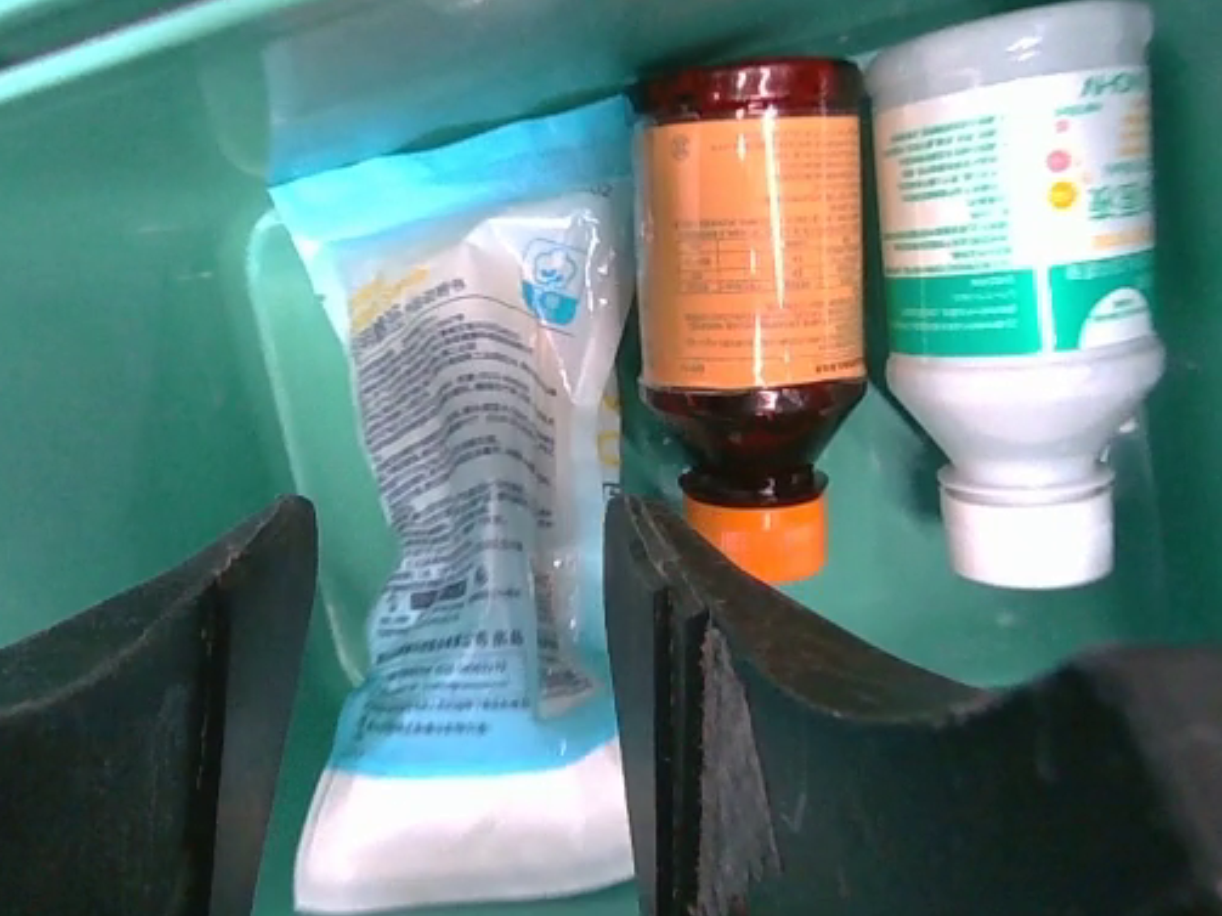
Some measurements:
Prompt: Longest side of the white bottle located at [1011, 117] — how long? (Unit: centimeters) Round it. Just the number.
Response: 10

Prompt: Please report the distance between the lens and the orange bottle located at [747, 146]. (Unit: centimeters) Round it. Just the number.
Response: 17

